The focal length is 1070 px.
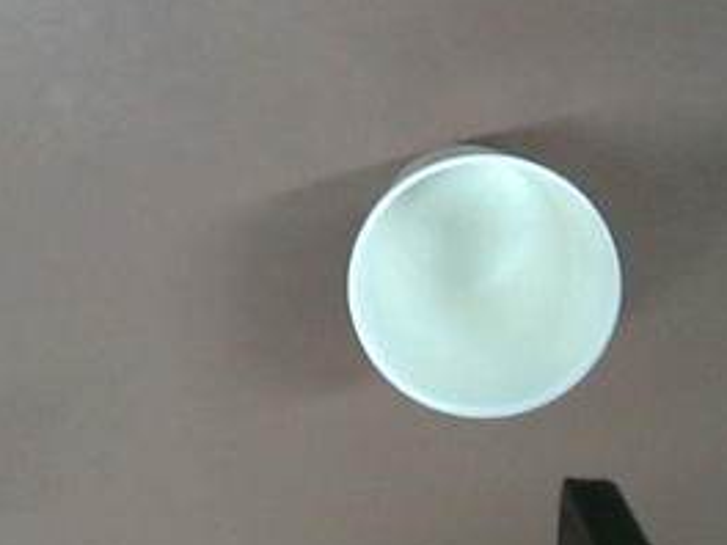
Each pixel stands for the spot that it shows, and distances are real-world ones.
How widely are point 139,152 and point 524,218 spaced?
5.49 inches

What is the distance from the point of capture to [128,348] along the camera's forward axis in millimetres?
399

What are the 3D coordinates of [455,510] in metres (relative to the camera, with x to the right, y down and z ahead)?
(0.034, 0.088, 0.417)

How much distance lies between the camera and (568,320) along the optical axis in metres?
0.34

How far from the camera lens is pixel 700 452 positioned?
41.2 centimetres

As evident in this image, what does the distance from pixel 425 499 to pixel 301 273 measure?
0.10m

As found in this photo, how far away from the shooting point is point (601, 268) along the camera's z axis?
31.8 centimetres

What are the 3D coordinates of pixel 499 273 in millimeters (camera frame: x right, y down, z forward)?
(48, 0, 386)

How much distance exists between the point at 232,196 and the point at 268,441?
9.4 cm

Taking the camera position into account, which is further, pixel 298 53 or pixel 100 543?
pixel 100 543

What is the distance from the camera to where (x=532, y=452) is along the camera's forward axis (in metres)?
0.41

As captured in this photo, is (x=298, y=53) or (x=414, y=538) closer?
(x=298, y=53)

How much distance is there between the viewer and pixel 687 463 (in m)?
0.41

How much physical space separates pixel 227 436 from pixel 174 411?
0.071 feet

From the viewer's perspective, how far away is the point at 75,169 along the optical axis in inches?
14.97

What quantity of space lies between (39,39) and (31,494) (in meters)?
0.17

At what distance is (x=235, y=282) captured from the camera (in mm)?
392

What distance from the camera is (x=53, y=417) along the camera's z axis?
0.41 metres

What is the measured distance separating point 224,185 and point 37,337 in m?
0.09

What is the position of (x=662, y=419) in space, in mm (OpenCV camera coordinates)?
(109, 53, 408)
